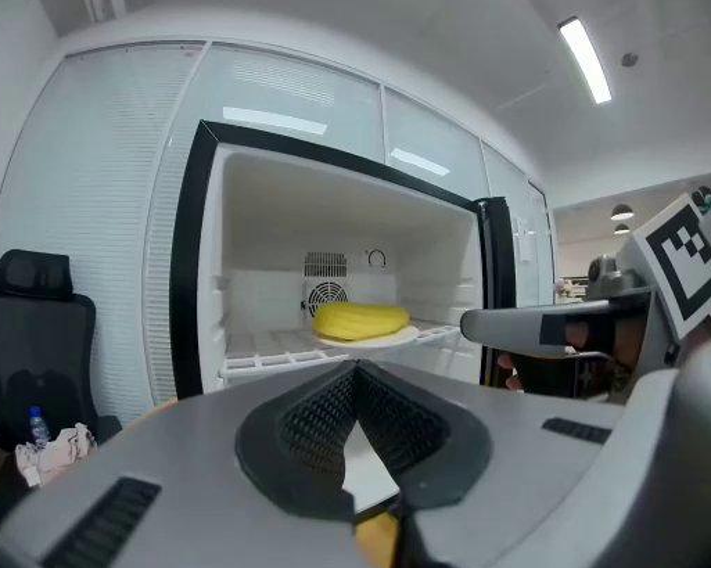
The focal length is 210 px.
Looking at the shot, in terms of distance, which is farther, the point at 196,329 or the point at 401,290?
the point at 401,290

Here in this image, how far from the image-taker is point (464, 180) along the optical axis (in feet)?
4.330

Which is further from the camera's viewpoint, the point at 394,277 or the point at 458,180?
the point at 458,180

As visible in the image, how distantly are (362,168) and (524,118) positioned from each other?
10.220 feet

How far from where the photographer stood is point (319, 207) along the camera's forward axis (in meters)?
0.260

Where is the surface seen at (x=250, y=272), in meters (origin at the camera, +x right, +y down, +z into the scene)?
(-0.172, -0.017, 0.321)

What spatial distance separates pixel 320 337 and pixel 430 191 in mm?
236

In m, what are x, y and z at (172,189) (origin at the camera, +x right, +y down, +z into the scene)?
(-0.686, -0.335, 0.579)

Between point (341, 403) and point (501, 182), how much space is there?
7.448 feet

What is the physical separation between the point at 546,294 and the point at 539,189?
1.449 metres

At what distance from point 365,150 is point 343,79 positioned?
0.513 metres

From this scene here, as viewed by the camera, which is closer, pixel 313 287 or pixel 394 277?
pixel 313 287

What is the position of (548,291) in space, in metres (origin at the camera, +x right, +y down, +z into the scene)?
(2.468, 0.161, 2.136)

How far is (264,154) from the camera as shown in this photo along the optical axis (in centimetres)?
14.7

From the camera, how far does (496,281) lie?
294 millimetres

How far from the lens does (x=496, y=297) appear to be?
295 mm

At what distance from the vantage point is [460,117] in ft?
4.457

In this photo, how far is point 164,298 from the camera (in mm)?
591

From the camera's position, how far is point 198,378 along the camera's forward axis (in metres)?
0.128

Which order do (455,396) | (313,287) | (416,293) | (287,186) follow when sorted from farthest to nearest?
(416,293)
(313,287)
(287,186)
(455,396)

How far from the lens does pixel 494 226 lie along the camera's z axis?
0.292m

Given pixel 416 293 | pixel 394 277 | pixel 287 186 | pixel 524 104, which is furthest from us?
pixel 524 104

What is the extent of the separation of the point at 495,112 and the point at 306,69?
217.5 cm
